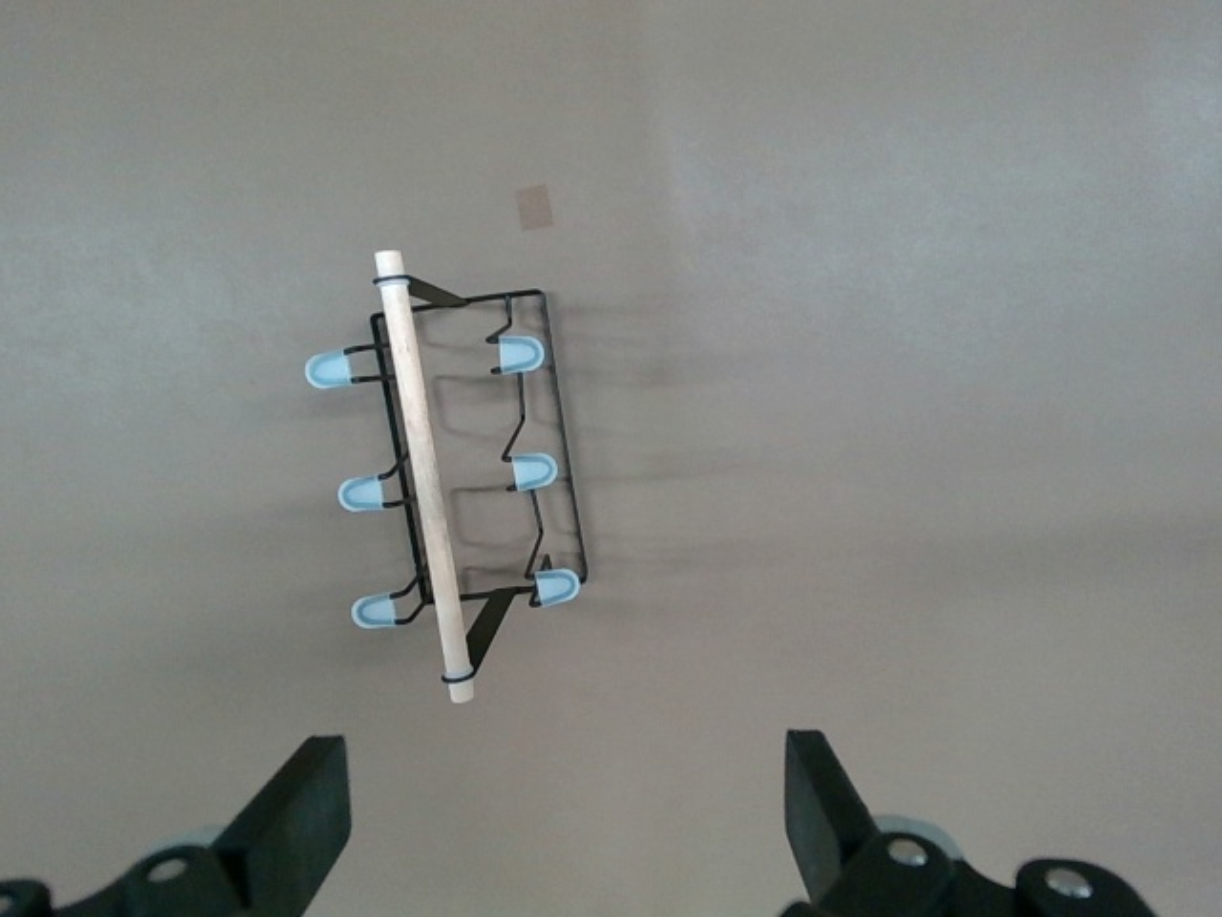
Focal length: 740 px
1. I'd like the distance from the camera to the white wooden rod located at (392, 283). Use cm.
38.1 centimeters
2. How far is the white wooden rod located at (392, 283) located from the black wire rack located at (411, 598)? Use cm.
29.2 centimeters
